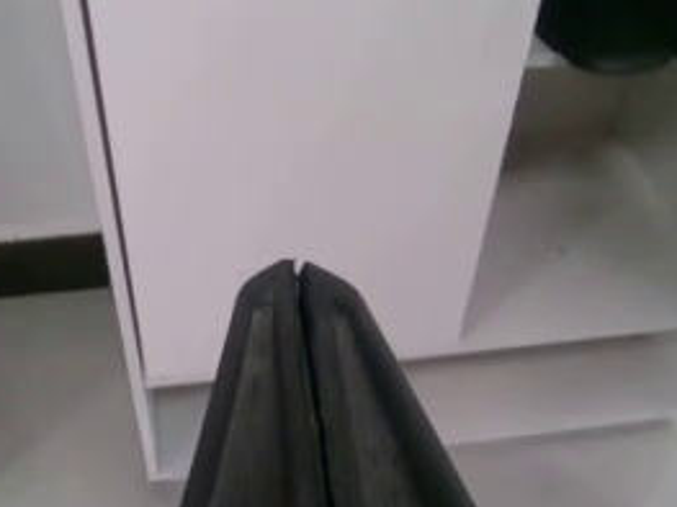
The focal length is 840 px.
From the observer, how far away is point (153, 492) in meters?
0.59

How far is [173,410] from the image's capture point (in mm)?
629

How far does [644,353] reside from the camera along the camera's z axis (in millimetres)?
681

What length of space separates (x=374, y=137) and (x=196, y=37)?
0.344 ft

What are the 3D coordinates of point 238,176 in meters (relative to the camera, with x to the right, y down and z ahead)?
(-0.051, -0.038, 0.423)

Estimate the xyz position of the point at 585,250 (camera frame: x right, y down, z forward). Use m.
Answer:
(0.174, 0.000, 0.630)

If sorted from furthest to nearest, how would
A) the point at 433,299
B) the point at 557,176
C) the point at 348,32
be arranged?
the point at 557,176, the point at 433,299, the point at 348,32

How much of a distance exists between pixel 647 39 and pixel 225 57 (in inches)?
9.29

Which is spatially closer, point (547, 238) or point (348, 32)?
point (348, 32)

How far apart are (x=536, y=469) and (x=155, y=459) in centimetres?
28.2

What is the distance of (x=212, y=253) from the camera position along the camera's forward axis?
453 mm

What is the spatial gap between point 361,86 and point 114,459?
35.3cm

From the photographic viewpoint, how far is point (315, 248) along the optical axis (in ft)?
1.53

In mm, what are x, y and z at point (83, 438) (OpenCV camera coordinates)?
(-196, 142, 615)

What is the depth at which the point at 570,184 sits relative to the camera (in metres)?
0.68

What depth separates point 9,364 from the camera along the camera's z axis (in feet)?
2.18

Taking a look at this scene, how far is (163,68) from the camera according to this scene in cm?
37.4

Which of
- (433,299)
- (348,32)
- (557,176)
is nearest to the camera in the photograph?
(348,32)

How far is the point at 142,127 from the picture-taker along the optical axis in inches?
15.41

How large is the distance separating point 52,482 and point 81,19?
366 millimetres

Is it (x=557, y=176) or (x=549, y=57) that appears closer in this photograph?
(x=549, y=57)

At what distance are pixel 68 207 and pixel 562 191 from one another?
394 mm

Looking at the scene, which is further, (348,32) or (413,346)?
(413,346)
